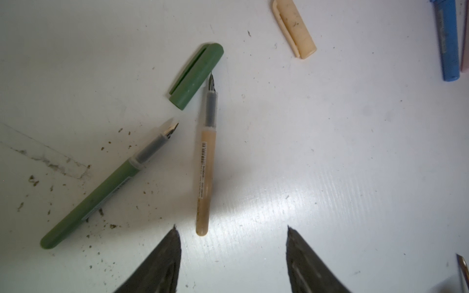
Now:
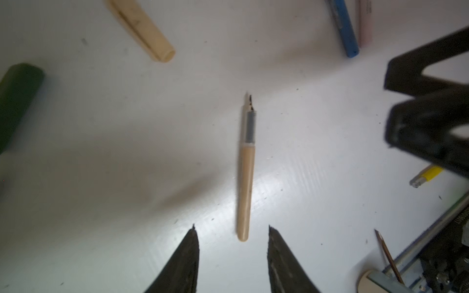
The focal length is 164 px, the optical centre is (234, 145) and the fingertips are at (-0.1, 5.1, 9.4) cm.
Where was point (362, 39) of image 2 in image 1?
[462, 65]
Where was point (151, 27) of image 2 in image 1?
[304, 29]
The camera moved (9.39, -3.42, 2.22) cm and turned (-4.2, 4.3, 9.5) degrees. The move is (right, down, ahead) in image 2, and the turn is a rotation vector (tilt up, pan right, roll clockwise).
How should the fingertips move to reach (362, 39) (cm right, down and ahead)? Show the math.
Same point in image 1: (462, 65)
Lens distortion: small
Without the rotation = (462, 65) rotated by (4.2, -4.3, -9.5) degrees = (422, 23)
Shift in x = 422 - 362 = 60 px
Pixels from centre = 422 - 234 = 188 px
Depth = (focal length * move right - pixels from centre * move ahead) / shift = (164 * 9.39 - 188 * 2.22) / 60 = (1539.96 - 417.36) / 60 = 1122.6 / 60 = 18.7 cm
Right of the camera: about 14.7 cm
Down from the camera: about -11.5 cm
Offset = (right, down, depth) - fingertips = (14.7, -11.5, 18.7) - (-0.1, 5.1, 9.4) = (14.8, -16.6, 9.3) cm
Between the fingers? no
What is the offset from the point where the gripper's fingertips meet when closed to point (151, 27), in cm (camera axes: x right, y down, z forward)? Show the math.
Same point in image 1: (304, 29)
Lens distortion: small
Without the rotation = (304, 29) rotated by (4.2, -4.3, -9.5) degrees = (272, 4)
Shift in x = 272 - 151 = 121 px
Pixels from centre = 272 - 234 = 38 px
Depth = (focal length * move right - pixels from centre * move ahead) / shift = (164 * 9.39 - 38 * 2.22) / 121 = (1539.96 - 84.36) / 121 = 1455.6 / 121 = 12.0 cm
Right of the camera: about -6.0 cm
Down from the camera: about -8.1 cm
Offset = (right, down, depth) - fingertips = (-6.0, -8.1, 12.0) - (-0.1, 5.1, 9.4) = (-5.9, -13.2, 2.6) cm
Between the fingers? no
